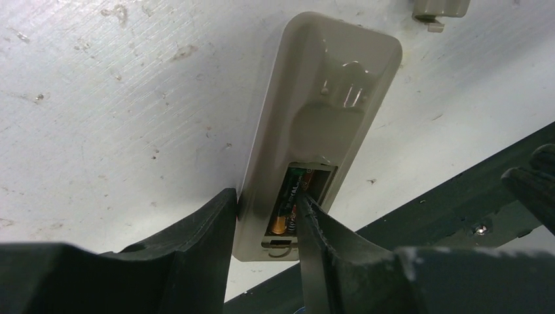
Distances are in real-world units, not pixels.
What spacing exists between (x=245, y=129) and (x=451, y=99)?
0.109m

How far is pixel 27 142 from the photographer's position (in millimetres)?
114

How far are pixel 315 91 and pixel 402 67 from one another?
5.4 cm

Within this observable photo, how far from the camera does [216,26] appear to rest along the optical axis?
4.12 inches

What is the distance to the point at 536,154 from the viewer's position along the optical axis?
0.316 ft

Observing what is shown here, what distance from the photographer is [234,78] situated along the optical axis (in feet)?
0.385

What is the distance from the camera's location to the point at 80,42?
0.322 ft

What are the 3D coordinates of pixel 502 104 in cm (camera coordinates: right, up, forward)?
(12.8, 3.2, 15.8)

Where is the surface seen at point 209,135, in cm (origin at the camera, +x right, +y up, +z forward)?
(-3.1, 1.1, 13.0)

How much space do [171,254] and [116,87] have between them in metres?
0.079

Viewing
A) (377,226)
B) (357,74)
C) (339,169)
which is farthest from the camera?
(377,226)

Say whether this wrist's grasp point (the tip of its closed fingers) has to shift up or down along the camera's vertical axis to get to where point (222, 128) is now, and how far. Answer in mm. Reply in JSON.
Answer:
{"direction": "up", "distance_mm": 31}

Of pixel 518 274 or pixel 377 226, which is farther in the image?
pixel 377 226

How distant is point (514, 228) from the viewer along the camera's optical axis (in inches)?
9.54

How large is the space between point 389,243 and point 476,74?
0.131m

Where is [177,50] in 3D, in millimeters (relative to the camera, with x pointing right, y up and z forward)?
(-37, 42, 106)

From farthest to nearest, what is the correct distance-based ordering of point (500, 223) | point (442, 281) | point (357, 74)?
point (500, 223) → point (357, 74) → point (442, 281)

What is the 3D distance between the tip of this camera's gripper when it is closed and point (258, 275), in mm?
86

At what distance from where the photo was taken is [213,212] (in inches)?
4.10

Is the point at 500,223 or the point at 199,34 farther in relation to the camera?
the point at 500,223

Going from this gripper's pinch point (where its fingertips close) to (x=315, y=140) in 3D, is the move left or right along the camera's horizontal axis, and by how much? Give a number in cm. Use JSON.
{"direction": "right", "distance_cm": 2.1}

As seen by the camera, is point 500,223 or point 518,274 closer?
point 518,274

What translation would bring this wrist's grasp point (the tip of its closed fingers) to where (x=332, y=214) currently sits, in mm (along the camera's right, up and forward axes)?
(42, -18, 32)

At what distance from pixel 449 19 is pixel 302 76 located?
2.96 inches

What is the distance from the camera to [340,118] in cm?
11.3

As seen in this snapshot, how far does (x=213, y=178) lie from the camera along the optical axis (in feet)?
0.475

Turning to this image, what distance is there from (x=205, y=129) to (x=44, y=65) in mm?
61
